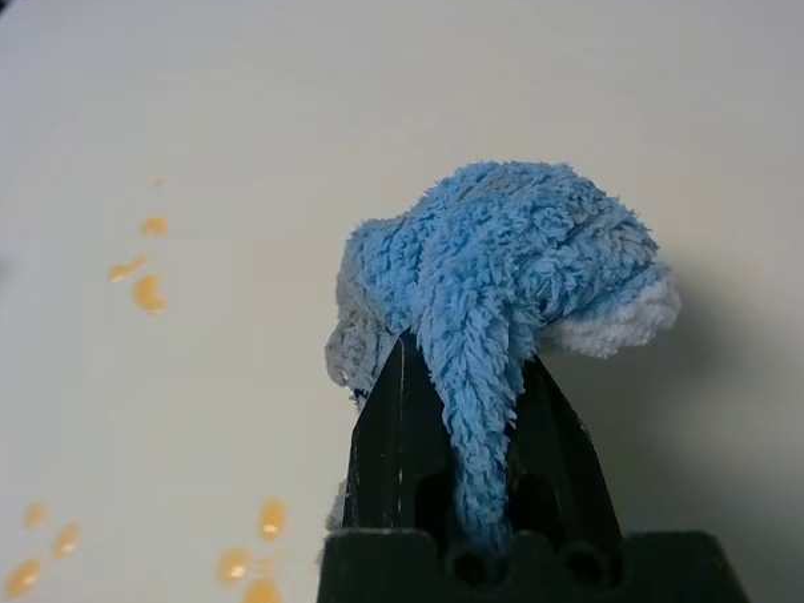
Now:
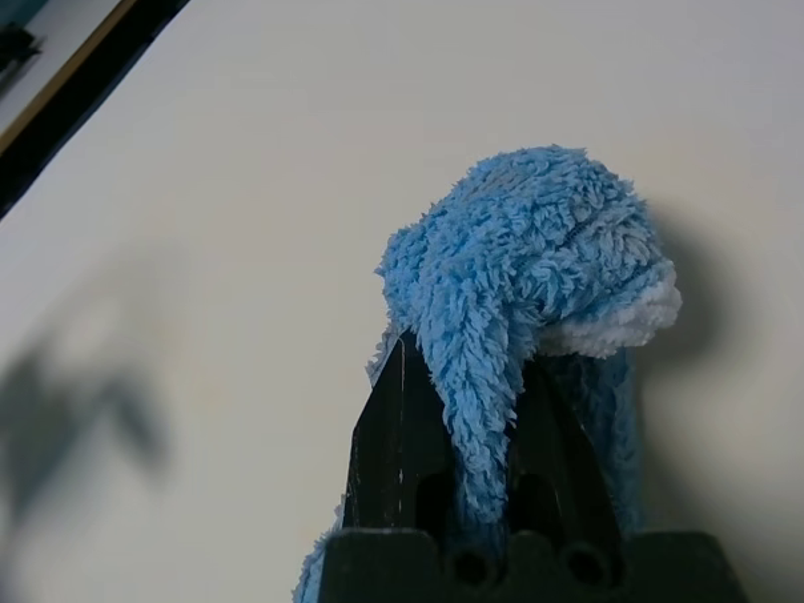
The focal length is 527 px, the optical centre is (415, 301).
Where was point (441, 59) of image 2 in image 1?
[107, 90]
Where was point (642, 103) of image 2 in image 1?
[188, 97]
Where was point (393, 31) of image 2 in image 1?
[82, 78]
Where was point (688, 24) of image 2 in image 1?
[208, 63]
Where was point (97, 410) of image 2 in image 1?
out of view
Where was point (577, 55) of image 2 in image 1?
[168, 80]
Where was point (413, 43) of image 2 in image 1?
[93, 84]
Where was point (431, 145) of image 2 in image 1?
[100, 133]
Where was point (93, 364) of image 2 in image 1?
out of view
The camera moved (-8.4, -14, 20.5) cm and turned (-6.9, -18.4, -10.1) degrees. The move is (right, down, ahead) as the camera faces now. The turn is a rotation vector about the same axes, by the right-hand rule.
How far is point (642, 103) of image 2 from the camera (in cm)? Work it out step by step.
Match in image 1: (188, 97)
Lens distortion: small
Corrected for the turn = (188, 97) rotated by (6.9, 18.4, 10.1) degrees = (405, 16)
Disparity in x = 405 - 642 = -237 px
Pixels from centre = 405 - 415 = -10 px
Depth = (focal length × move right - pixels from centre × move ahead) / disparity = (527 × (-8.4) - (-10) × 20.5) / (-237) = (-4426.8 - (-205)) / (-237) = -4221.8 / (-237) = 17.8 cm
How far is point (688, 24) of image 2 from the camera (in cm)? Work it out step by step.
Match in image 1: (208, 63)
Lens distortion: small
Corrected for the turn = (208, 63) rotated by (6.9, 18.4, 10.1) degrees = (429, -20)
Disparity in x = 429 - 688 = -259 px
Pixels from centre = 429 - 415 = 14 px
Depth = (focal length × move right - pixels from centre × move ahead) / disparity = (527 × (-8.4) - 14 × 20.5) / (-259) = (-4426.8 - 287) / (-259) = -4713.8 / (-259) = 18.2 cm
